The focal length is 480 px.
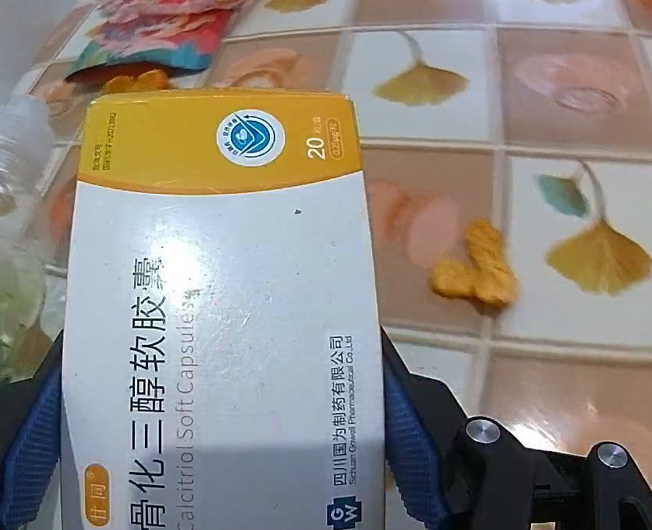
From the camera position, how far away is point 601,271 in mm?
192

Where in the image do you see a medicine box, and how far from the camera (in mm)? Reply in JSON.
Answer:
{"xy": [222, 331], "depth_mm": 104}

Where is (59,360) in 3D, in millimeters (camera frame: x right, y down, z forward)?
(-61, 24, 97)

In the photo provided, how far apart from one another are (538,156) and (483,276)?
0.074 metres

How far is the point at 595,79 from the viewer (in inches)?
9.21

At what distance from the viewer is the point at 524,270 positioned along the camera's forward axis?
0.668ft

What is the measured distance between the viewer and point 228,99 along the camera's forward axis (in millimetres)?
119

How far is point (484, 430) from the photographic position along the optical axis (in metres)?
0.086

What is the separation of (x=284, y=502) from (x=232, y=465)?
0.014 m

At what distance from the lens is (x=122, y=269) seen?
10.3 cm

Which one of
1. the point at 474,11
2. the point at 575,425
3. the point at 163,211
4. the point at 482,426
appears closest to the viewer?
the point at 482,426

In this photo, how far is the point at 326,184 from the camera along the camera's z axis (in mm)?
118

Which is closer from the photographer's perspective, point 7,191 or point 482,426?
point 482,426

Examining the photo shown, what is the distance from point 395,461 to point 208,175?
8.1 cm

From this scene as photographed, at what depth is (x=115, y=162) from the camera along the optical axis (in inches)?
4.32

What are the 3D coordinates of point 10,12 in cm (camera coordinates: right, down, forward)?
(-34.3, -28.4, 39.0)

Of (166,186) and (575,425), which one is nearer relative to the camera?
(166,186)
